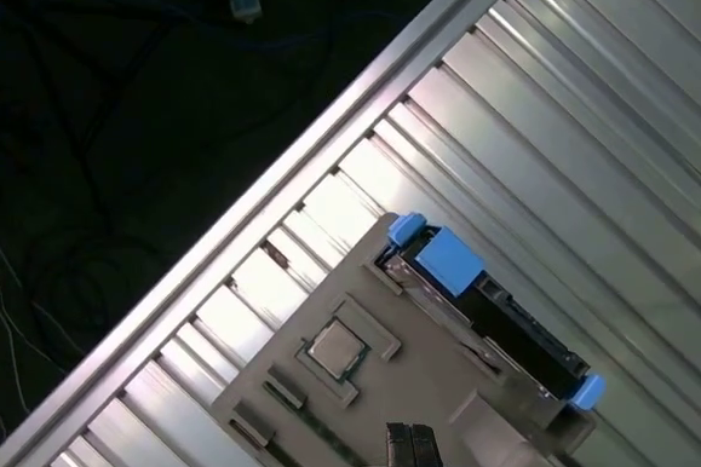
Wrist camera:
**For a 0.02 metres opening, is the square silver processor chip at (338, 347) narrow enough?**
No

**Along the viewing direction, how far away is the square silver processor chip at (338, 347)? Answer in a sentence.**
From the viewpoint of this photo, the square silver processor chip at (338, 347) is 355 millimetres away.

